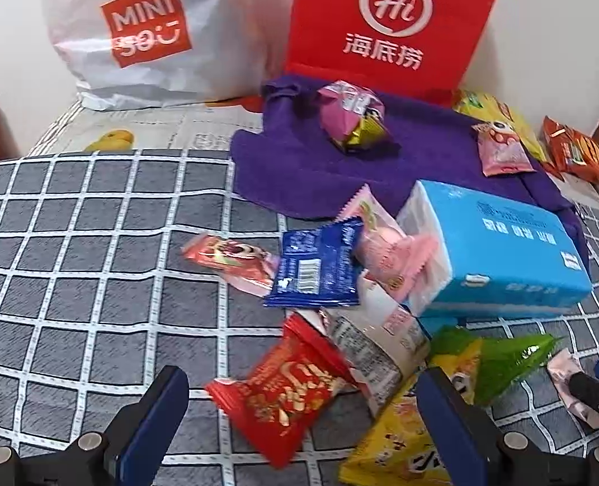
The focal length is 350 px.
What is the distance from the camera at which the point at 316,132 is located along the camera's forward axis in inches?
13.90

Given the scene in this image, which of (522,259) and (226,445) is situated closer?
(226,445)

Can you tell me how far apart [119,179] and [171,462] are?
223 mm

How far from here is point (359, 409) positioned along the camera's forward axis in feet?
0.57

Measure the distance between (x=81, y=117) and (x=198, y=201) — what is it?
0.803 ft

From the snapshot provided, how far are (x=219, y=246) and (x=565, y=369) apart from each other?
277 millimetres

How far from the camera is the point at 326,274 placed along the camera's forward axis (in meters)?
0.19

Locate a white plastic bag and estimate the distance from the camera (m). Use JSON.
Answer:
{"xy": [140, 9], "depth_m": 0.270}

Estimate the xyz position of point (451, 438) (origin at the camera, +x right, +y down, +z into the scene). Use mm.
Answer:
(42, 53, 77)

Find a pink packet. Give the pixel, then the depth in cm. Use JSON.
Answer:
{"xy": [501, 149], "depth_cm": 36.2}

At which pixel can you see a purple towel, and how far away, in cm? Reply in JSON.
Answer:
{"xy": [309, 165], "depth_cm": 25.5}

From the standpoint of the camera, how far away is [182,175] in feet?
0.90

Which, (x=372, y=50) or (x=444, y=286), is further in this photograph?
(x=372, y=50)

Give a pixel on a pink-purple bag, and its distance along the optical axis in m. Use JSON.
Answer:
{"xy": [354, 114], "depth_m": 0.288}

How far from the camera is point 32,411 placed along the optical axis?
134 mm

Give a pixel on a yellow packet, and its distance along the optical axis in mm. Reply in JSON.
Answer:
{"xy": [404, 444], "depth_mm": 133}

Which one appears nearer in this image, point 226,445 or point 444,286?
point 226,445

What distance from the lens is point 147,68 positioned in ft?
1.06

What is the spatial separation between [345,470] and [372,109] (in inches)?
11.19

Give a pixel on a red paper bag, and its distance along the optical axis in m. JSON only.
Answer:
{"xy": [393, 3], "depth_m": 0.315}

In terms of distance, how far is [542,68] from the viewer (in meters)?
0.46

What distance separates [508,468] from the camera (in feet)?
0.19

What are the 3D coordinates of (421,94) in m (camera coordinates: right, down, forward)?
(0.156, -0.197, 0.398)
